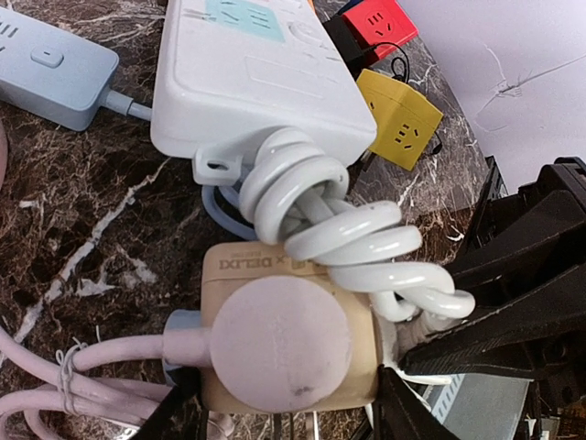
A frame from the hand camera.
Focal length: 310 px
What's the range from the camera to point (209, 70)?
8.6cm.
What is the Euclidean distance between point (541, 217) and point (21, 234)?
22.5cm.
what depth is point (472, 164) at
47.4cm.
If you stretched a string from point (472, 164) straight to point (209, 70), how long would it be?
52.4cm.
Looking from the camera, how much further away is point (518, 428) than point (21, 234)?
33.0cm.
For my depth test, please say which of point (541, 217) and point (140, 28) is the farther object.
Point (140, 28).
